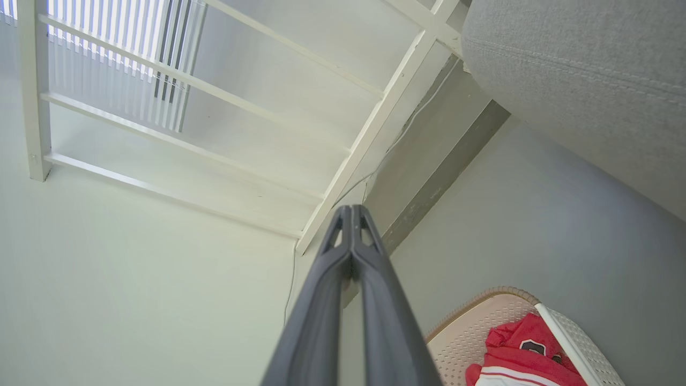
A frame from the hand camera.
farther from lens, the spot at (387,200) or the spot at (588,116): The spot at (387,200).
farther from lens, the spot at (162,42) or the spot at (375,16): The spot at (375,16).
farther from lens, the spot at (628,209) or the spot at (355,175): The spot at (355,175).
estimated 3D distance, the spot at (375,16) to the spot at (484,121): 475 millimeters.
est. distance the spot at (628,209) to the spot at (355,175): 785 millimeters.
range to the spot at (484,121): 621 millimeters.
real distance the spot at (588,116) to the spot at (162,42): 881 millimeters.
